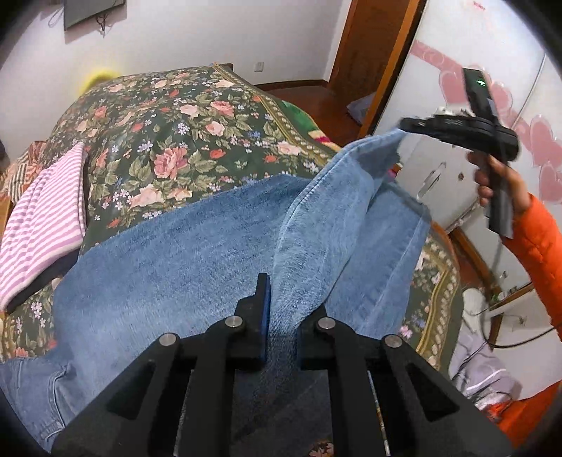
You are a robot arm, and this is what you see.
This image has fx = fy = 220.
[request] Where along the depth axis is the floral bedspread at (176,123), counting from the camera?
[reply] It's about 31.4 cm away.
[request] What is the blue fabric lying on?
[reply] The floral bedspread
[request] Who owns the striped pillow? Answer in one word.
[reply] Unknown
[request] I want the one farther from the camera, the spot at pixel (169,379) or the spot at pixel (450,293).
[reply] Looks like the spot at pixel (450,293).
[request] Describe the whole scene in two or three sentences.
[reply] A bed with a floral cover has a large piece of blue fabric spread across it, and a pink and white striped pillow lies at the left. A black gripper at the bottom and another black device held by a person in an orange sleeve at the right are both at the blue fabric. A brown door stands in the background.
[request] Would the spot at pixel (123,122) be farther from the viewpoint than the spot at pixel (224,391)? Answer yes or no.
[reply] Yes.
